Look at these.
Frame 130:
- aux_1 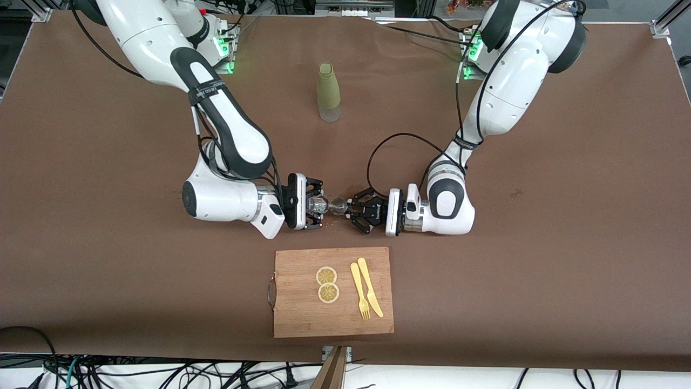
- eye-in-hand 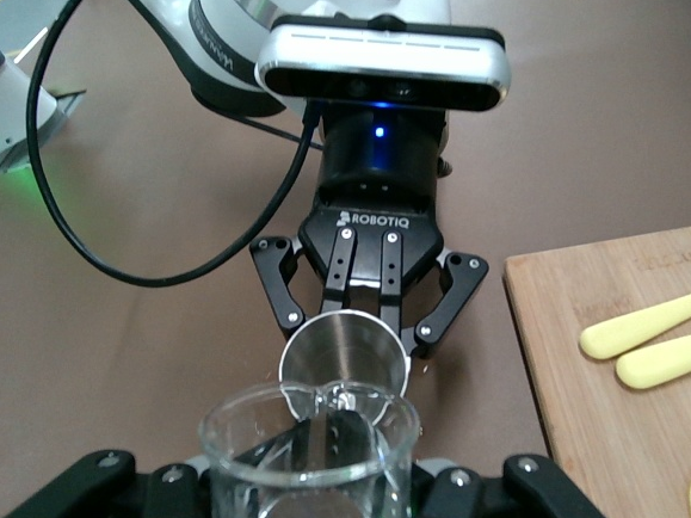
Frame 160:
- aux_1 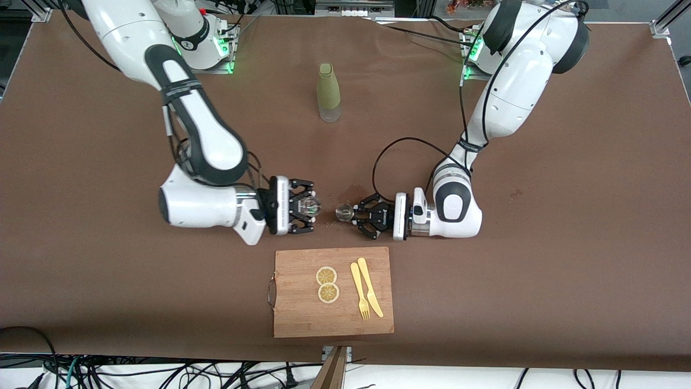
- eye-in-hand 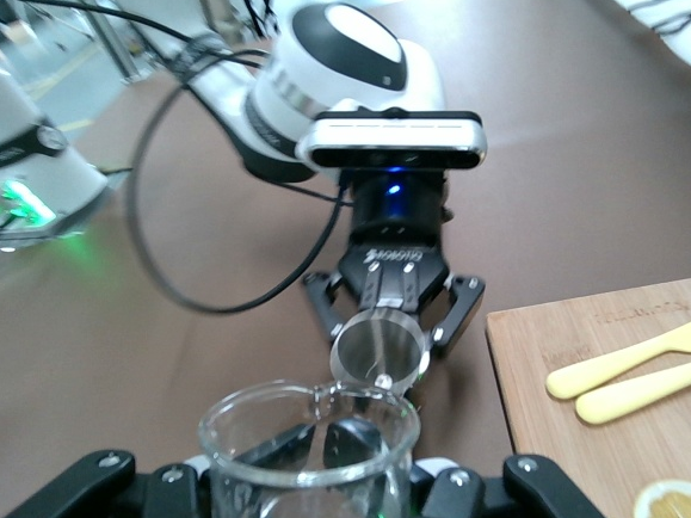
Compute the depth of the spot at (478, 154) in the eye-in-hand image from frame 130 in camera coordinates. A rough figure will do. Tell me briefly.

Somewhere near 44 cm.

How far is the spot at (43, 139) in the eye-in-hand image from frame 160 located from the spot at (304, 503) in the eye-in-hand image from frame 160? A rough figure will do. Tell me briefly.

Around 84 cm, point to point.

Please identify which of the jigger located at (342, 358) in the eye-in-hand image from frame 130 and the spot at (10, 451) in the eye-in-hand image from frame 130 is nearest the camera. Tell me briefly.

The jigger located at (342, 358) in the eye-in-hand image from frame 130 is closer.

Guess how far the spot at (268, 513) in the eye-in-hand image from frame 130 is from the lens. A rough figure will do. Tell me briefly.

Looks like 9 cm.

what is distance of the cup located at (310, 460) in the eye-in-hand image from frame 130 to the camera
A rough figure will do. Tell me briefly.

13 cm.

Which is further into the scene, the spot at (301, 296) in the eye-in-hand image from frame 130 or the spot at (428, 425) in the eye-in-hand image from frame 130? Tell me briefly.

It would be the spot at (301, 296) in the eye-in-hand image from frame 130.

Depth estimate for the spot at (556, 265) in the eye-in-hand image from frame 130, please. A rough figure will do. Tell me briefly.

The spot at (556, 265) in the eye-in-hand image from frame 130 sits about 32 cm away.

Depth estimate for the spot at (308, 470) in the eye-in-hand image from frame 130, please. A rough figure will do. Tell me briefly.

Its depth is about 13 cm.

